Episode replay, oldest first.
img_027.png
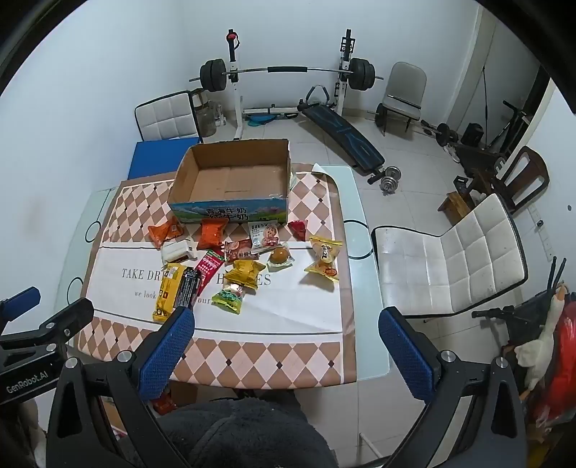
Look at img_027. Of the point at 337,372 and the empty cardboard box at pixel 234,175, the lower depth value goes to the point at 337,372.
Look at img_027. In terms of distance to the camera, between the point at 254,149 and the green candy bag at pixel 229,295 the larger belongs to the point at 254,149.
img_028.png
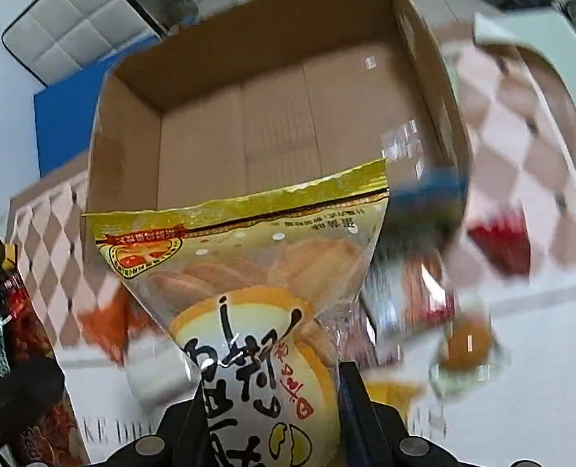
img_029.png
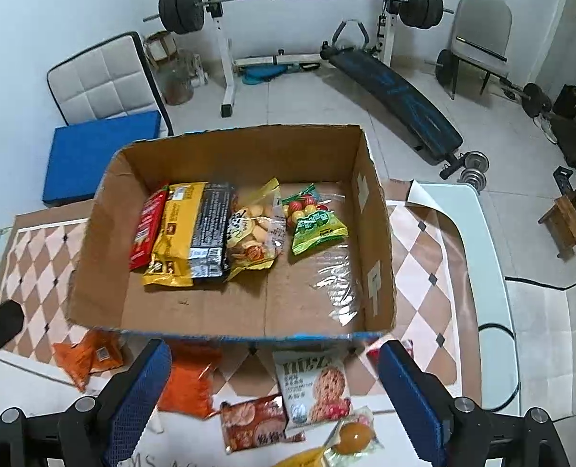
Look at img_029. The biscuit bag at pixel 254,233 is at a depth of 34.6 centimetres.
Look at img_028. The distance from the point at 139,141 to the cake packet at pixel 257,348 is 40.8 centimetres.
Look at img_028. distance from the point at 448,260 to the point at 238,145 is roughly 25.3 centimetres
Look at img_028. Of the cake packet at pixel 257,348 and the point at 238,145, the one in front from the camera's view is the cake packet at pixel 257,348.
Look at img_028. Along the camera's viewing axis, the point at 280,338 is 9.5 centimetres out.
